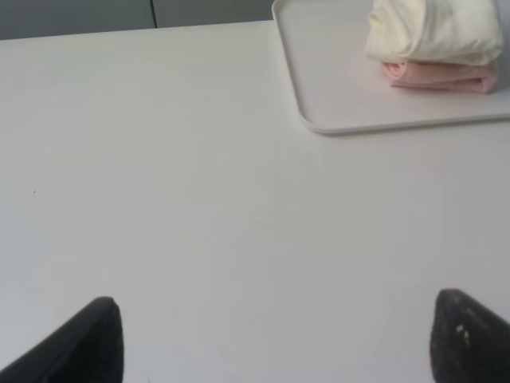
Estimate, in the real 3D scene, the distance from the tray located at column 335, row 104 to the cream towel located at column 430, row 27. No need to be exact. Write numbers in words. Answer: One hundred twenty-five millimetres
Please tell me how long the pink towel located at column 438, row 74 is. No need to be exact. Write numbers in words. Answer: One hundred twenty-three millimetres
